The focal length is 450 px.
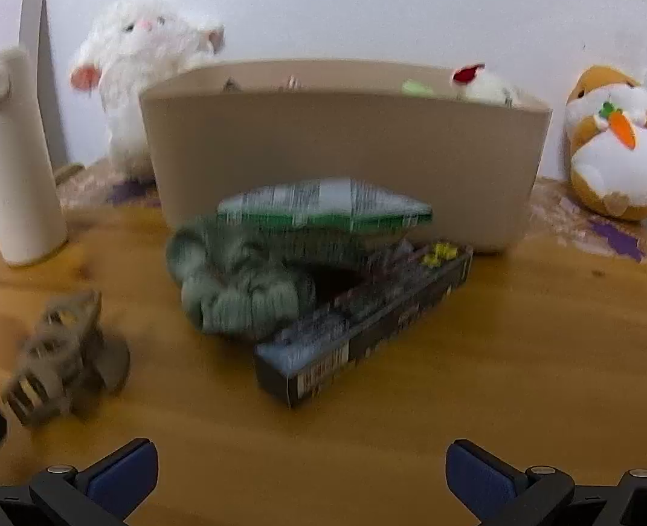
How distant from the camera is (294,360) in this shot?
185 millimetres

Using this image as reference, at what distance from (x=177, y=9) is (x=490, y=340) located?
0.484 metres

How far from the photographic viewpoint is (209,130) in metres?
0.256

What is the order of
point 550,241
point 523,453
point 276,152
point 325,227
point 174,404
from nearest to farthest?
1. point 523,453
2. point 174,404
3. point 325,227
4. point 276,152
5. point 550,241

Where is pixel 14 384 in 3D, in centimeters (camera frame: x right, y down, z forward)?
(-13.7, 4.8, 16.0)

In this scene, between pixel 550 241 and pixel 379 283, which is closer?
pixel 379 283

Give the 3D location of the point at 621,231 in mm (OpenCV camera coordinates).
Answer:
(297, -44, 382)

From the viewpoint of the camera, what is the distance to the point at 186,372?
207mm

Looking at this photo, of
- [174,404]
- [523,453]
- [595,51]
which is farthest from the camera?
[595,51]

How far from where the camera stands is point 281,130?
25.4cm

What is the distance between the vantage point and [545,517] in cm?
6.3

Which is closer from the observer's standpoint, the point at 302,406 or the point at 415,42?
the point at 302,406

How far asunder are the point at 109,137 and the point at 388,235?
1.004ft

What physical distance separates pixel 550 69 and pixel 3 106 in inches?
20.30

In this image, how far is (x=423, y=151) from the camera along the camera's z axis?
0.850 ft

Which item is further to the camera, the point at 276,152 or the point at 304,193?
the point at 276,152

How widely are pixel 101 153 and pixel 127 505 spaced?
577mm

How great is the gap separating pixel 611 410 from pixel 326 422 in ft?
0.484

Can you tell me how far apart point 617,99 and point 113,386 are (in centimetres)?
48.0

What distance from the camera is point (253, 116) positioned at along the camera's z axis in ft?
0.819

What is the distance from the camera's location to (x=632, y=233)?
0.382 meters

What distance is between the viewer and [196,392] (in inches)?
7.75

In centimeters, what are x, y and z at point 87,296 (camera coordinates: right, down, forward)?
(-12.0, 1.3, 20.7)
